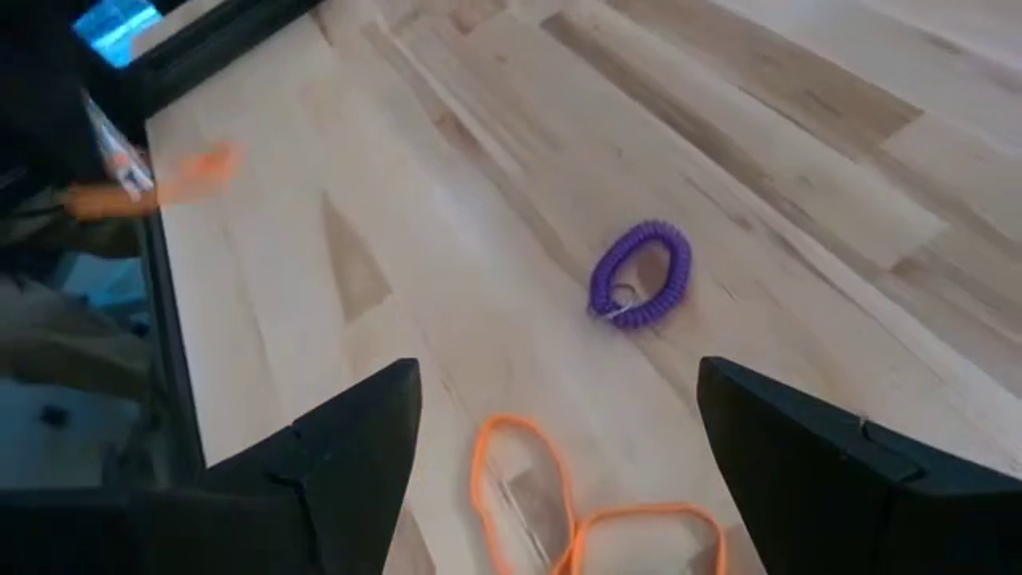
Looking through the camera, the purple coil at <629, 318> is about 23.4 cm away.
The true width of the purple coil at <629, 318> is 5.5 cm.
